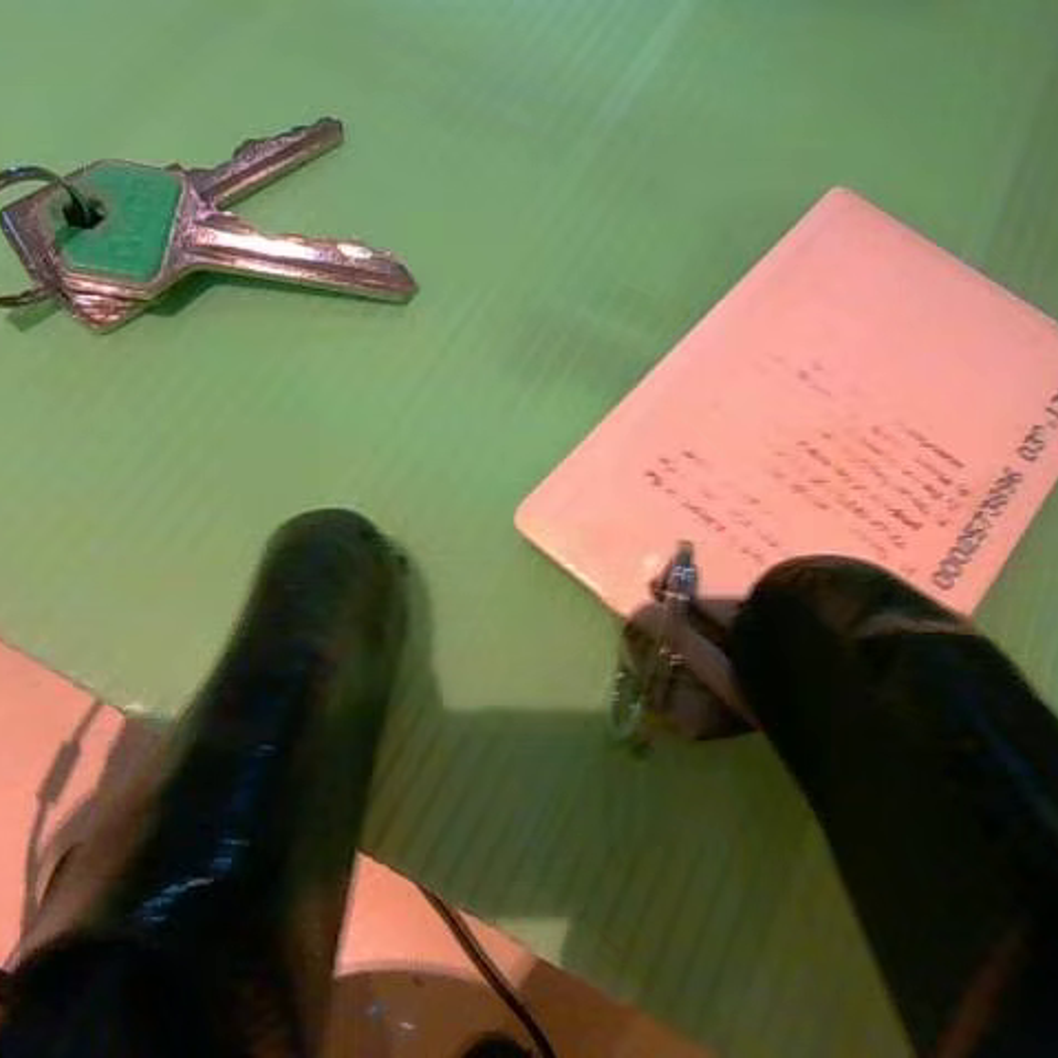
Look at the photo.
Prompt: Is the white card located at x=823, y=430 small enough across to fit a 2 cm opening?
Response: no

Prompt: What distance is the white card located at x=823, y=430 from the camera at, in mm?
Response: Close to 125 mm.

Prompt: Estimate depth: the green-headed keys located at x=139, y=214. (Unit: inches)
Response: The camera is 5.1 in from the green-headed keys located at x=139, y=214.

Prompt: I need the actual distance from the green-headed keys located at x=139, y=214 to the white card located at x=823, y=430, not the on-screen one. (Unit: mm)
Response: About 102 mm apart.

